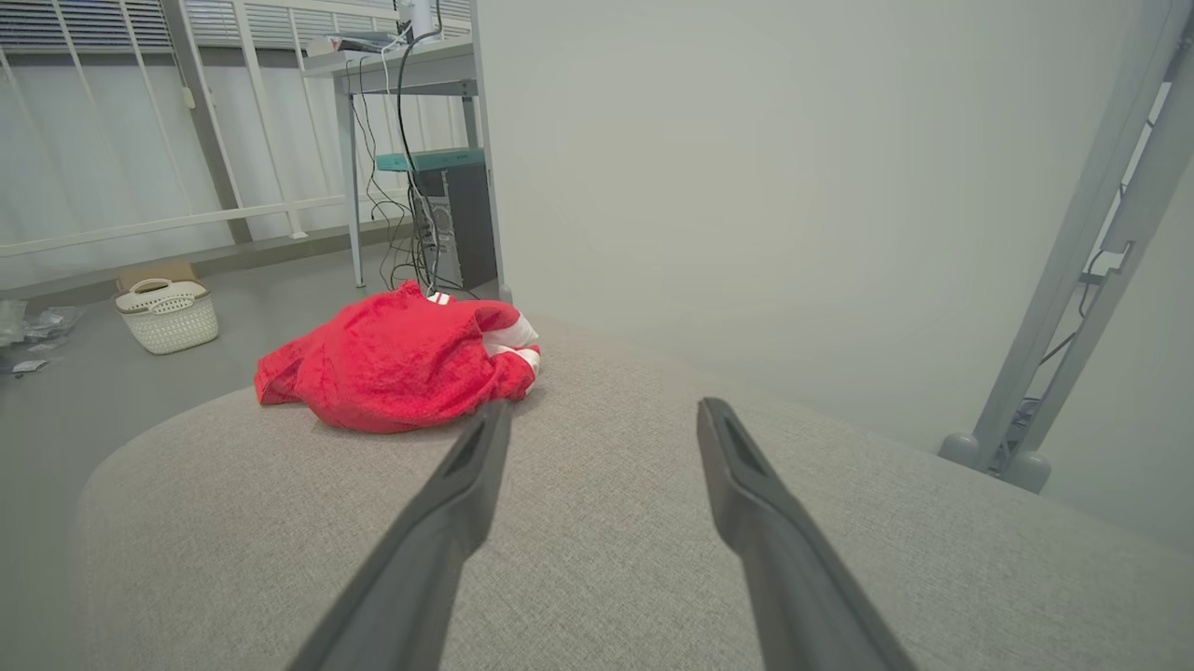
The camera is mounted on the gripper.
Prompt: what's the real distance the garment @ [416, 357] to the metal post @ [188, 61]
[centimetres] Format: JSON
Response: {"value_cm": 219}

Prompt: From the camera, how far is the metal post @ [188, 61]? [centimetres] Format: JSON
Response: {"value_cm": 166}

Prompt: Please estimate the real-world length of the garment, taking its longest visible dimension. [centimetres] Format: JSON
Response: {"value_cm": 25}

